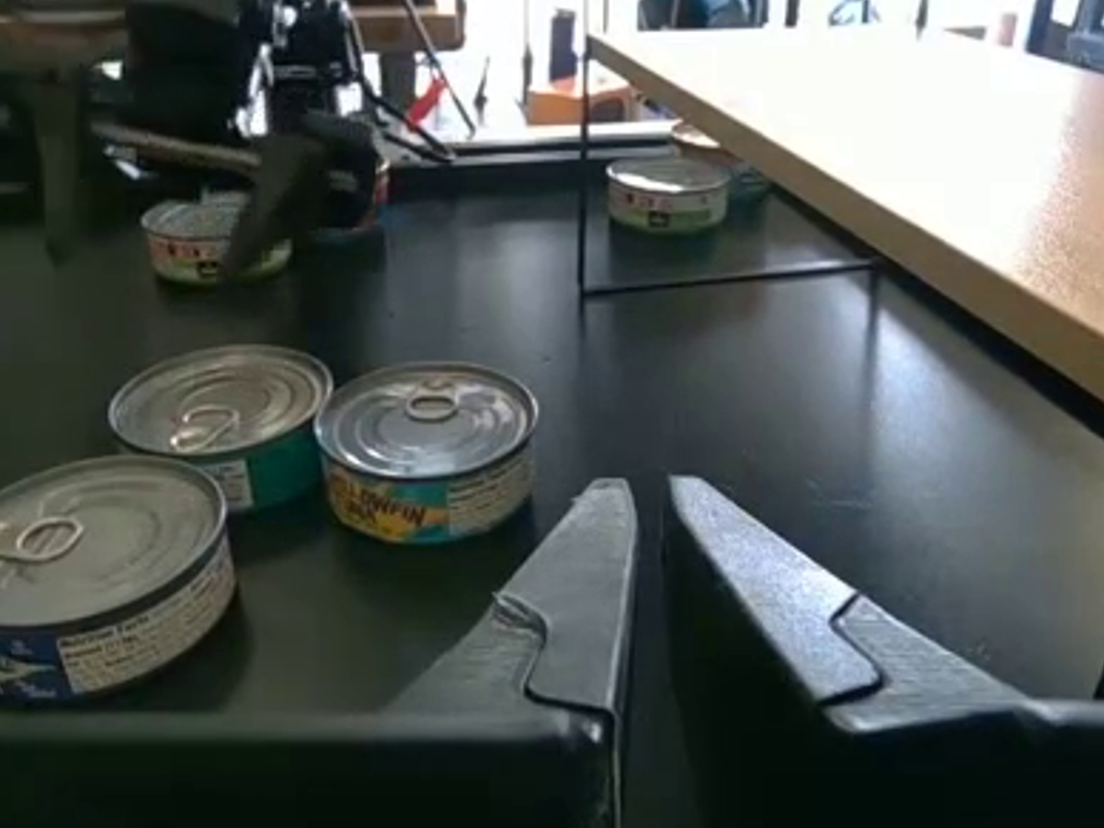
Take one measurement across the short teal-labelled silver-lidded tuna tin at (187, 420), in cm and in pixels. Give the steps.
Actual span ~ 7.7 cm
Endpoints: (113, 411), (310, 436)
Apparent span = sqrt((310 - 113)**2 + (436 - 411)**2) = 199 px
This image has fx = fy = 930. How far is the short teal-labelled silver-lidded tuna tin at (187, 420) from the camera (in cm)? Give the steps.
Depth = focal length * actual span / apparent span = 930 * 7.7 / 199 = 36.0 cm
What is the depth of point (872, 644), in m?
0.07
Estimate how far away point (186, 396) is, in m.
0.36
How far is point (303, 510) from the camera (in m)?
0.35
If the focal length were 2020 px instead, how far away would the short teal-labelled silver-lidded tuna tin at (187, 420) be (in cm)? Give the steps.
Depth = focal length * actual span / apparent span = 2020 * 7.7 / 199 = 78.2 cm
